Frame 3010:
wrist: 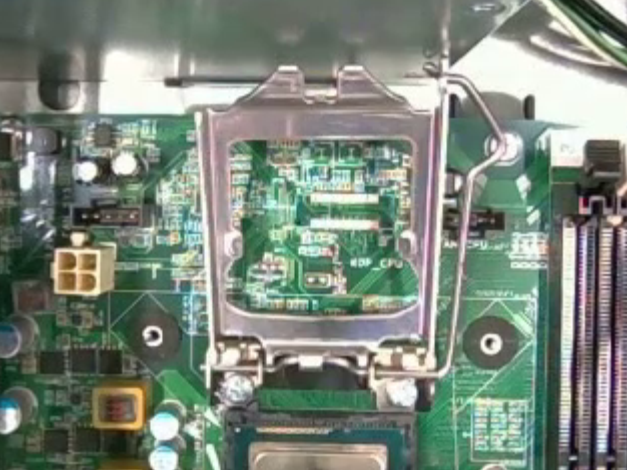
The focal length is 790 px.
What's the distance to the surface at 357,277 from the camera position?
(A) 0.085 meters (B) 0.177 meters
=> (B) 0.177 meters
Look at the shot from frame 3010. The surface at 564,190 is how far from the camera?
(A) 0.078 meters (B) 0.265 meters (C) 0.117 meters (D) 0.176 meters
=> (D) 0.176 meters
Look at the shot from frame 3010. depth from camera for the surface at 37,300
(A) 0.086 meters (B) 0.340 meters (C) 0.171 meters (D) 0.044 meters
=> (C) 0.171 meters
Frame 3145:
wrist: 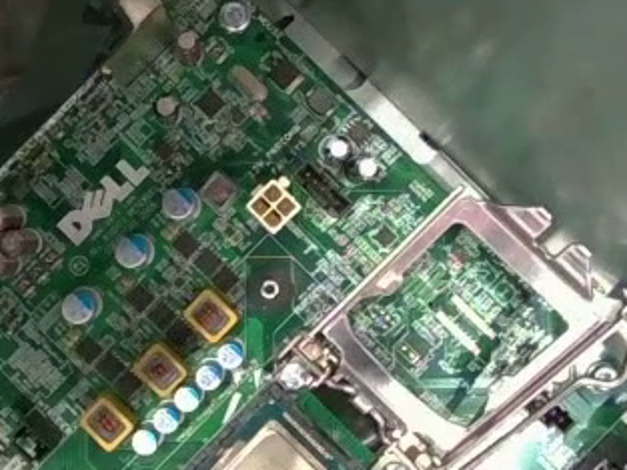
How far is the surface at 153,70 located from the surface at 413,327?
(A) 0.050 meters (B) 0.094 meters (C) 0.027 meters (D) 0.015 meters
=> (B) 0.094 meters
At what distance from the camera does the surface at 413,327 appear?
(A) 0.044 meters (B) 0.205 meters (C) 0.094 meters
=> (B) 0.205 meters
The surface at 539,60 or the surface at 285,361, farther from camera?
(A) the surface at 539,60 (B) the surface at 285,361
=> (B) the surface at 285,361
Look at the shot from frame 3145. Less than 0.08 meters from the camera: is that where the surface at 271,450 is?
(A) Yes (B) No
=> (B) No
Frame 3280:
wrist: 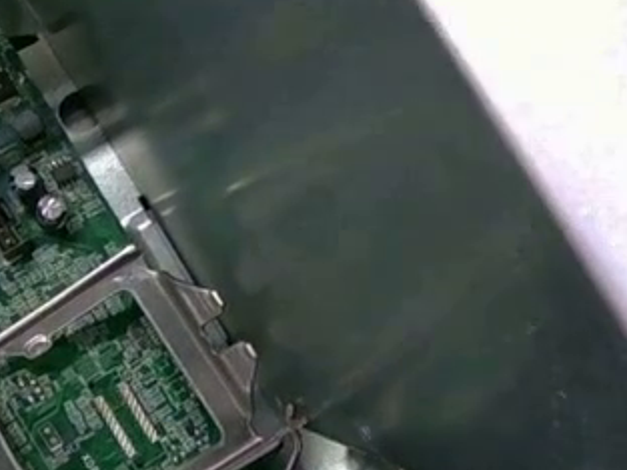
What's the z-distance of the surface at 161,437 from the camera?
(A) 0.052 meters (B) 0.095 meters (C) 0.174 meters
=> (C) 0.174 meters
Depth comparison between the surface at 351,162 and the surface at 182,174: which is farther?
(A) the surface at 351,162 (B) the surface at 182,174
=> (B) the surface at 182,174
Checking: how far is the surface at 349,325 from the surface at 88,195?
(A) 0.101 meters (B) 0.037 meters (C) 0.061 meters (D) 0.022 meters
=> (A) 0.101 meters
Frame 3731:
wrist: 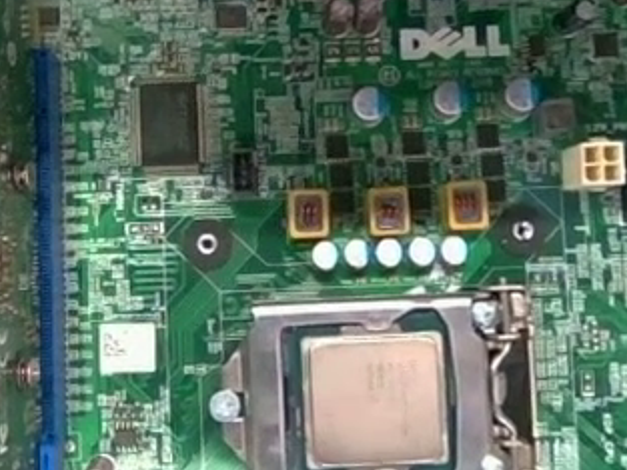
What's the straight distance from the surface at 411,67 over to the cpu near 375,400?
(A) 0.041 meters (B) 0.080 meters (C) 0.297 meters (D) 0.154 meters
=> (B) 0.080 meters
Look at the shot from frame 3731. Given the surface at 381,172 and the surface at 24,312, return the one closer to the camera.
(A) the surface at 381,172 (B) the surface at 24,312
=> (B) the surface at 24,312
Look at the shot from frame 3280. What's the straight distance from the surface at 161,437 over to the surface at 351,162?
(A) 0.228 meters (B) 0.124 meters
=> (B) 0.124 meters
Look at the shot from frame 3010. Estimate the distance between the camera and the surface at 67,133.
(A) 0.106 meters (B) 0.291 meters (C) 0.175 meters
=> (C) 0.175 meters
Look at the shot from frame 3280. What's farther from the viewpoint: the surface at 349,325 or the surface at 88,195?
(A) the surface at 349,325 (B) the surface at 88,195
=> (B) the surface at 88,195
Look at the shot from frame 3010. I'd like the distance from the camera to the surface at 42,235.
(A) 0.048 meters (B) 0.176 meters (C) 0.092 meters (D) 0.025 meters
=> (B) 0.176 meters
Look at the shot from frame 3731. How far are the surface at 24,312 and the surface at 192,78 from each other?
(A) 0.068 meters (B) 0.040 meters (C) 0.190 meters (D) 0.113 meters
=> (A) 0.068 meters
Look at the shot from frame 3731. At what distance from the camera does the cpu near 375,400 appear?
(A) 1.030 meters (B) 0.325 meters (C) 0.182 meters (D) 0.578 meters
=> (C) 0.182 meters
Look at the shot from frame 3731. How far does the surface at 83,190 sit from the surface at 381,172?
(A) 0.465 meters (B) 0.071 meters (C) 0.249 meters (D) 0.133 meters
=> (B) 0.071 meters
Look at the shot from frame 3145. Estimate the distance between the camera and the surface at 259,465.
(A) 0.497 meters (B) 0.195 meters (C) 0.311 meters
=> (B) 0.195 meters
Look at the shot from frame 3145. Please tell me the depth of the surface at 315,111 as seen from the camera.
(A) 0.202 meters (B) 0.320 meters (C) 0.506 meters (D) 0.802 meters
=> (A) 0.202 meters
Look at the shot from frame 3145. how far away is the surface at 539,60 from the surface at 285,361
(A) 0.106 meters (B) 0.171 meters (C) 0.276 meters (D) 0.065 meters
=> (A) 0.106 meters
